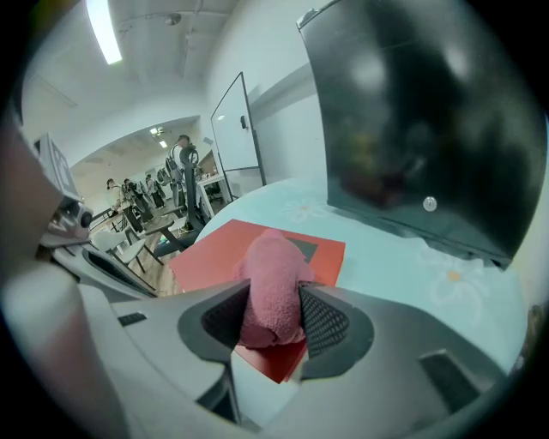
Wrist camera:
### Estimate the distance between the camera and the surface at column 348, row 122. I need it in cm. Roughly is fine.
18 centimeters

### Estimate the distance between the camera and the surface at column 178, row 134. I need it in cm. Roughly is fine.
292 centimeters

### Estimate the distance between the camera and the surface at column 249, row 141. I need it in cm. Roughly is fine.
106 centimeters

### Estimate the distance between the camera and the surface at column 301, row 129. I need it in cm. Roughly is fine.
92 centimeters

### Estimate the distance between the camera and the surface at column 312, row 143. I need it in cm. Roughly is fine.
91 centimeters

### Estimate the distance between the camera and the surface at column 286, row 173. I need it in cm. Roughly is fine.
129 centimeters

